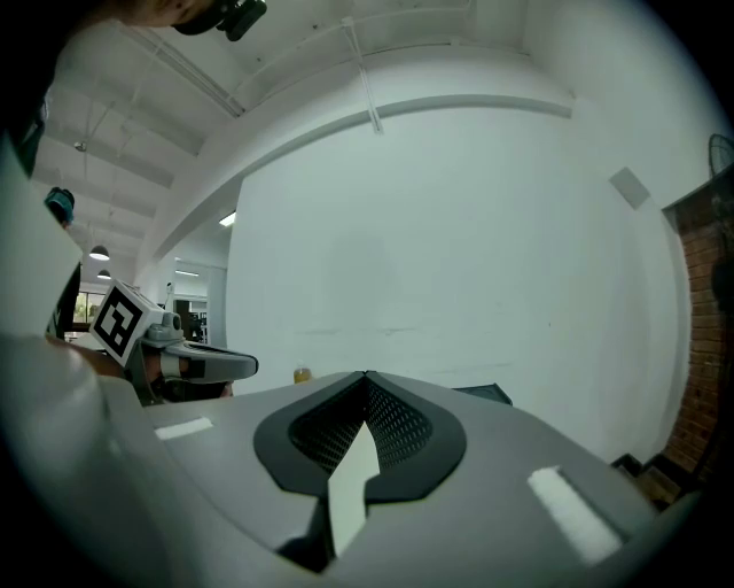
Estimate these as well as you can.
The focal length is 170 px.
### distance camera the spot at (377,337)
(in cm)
60.3 centimeters.

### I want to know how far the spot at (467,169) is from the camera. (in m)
It's 0.554 meters away.

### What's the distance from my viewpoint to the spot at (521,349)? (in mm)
The depth is 446 millimeters.

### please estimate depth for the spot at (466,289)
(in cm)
52.8 centimeters.

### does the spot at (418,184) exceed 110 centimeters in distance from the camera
no

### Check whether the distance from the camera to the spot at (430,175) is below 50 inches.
yes

